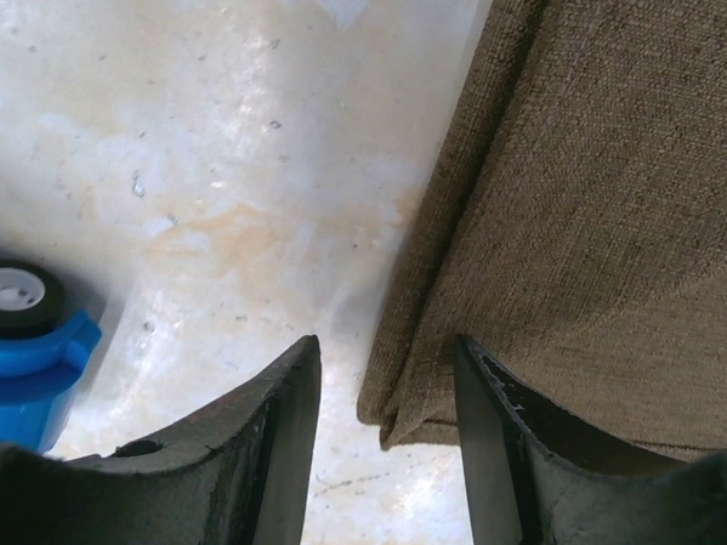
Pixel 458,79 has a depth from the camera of 119 millimetres.
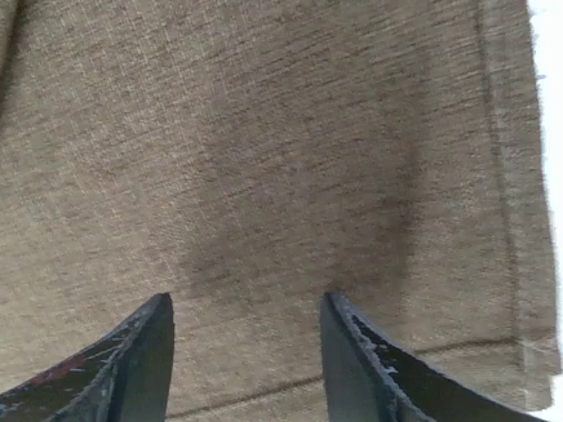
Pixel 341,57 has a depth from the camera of 131 millimetres.
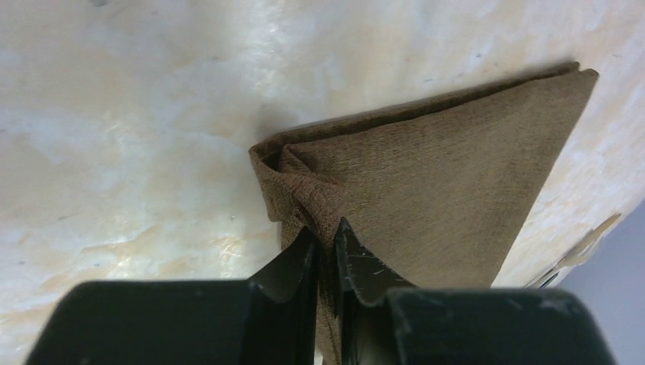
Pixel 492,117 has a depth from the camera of 179 millimetres.
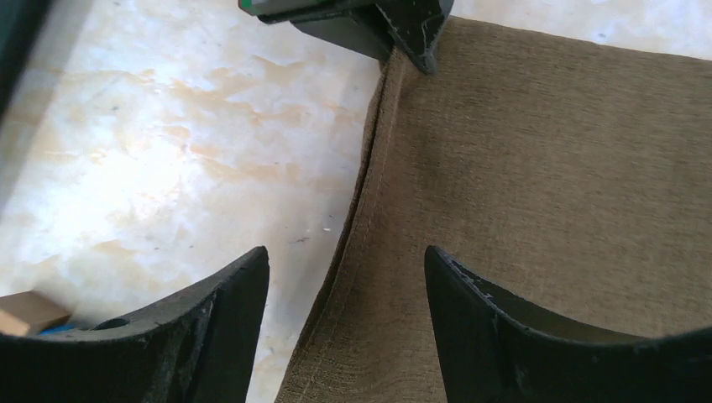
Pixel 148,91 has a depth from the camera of 193 millimetres.
